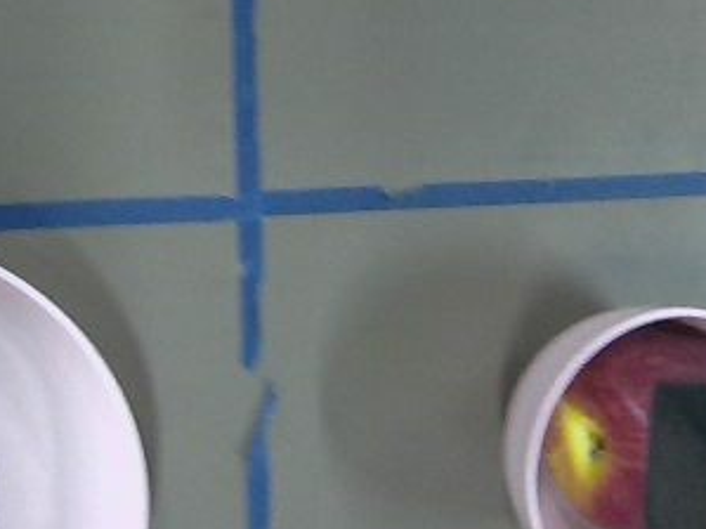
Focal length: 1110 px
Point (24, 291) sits 37 cm from the camera.
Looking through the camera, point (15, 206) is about 39 cm away.
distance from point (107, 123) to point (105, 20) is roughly 4 cm
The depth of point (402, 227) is 44 cm.
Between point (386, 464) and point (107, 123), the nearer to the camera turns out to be point (107, 123).
